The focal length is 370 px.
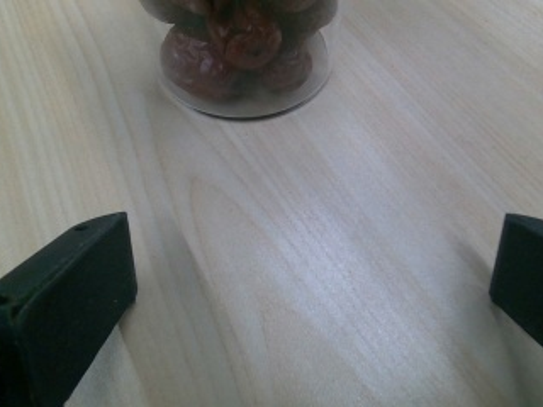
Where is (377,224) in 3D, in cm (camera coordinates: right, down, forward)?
(3.5, 0.7, 12.1)

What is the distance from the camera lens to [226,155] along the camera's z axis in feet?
0.445

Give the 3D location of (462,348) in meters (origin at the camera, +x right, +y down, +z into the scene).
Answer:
(0.054, 0.041, 0.103)

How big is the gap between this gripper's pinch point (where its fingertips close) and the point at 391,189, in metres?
0.035

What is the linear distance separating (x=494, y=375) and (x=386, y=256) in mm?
43

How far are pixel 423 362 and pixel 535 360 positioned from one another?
0.030m

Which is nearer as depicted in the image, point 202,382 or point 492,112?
point 202,382

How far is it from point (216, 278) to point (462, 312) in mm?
74

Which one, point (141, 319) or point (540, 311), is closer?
point (540, 311)

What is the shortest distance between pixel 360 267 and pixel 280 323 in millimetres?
30

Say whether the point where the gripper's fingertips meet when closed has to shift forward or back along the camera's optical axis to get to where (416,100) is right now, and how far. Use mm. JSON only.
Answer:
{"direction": "forward", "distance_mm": 30}

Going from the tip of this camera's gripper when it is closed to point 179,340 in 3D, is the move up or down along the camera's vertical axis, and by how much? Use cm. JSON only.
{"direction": "down", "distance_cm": 3.2}

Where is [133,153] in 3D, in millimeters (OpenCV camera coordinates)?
(-51, -18, 137)

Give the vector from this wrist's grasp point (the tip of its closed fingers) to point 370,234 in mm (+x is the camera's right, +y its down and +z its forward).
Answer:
(21, 4, 7)

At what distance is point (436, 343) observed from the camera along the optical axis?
10.4 centimetres

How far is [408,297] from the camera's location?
110 mm

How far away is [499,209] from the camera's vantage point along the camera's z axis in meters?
0.121

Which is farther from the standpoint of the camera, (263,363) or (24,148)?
(24,148)

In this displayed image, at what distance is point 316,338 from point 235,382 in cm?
2.6

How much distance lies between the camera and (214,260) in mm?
117

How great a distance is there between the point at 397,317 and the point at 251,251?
0.158 ft

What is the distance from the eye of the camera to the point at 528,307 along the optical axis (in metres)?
0.079

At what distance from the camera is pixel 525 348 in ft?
0.334

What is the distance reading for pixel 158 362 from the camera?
10.5 centimetres

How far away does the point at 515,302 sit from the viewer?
0.270 ft
